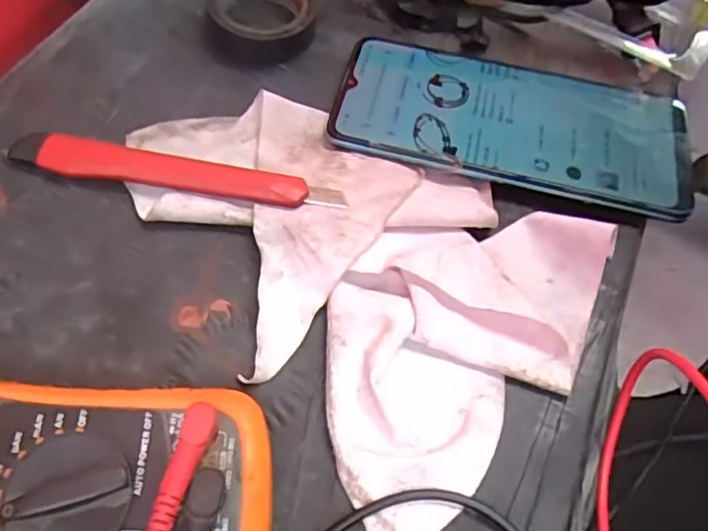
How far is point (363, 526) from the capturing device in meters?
0.206

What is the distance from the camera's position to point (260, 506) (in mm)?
180

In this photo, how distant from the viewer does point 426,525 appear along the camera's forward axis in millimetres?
208

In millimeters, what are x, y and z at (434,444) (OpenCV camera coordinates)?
(27, 62, 219)

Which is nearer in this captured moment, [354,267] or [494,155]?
[354,267]

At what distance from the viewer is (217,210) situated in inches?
9.76

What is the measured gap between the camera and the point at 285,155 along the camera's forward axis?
269 mm

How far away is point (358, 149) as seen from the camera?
0.273m

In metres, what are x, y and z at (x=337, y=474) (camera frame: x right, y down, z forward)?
(-0.006, 0.071, 0.213)

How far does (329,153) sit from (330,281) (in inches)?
2.64

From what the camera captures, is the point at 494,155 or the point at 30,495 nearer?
the point at 30,495

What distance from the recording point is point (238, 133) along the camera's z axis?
275mm

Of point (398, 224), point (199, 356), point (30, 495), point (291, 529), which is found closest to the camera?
point (30, 495)

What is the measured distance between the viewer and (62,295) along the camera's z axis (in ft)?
0.755

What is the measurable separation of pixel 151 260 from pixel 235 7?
0.157m

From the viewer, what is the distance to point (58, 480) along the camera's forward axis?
17.4 cm

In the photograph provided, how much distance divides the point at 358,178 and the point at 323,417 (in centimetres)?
10.3

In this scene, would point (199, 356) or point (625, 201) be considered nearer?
point (199, 356)

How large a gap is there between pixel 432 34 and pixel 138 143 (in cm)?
16.5

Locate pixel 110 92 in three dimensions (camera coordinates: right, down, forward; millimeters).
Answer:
(-114, -82, 275)

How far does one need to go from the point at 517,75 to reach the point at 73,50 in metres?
0.217

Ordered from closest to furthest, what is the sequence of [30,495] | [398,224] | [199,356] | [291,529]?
[30,495] < [291,529] < [199,356] < [398,224]

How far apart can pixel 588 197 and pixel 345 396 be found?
138 mm
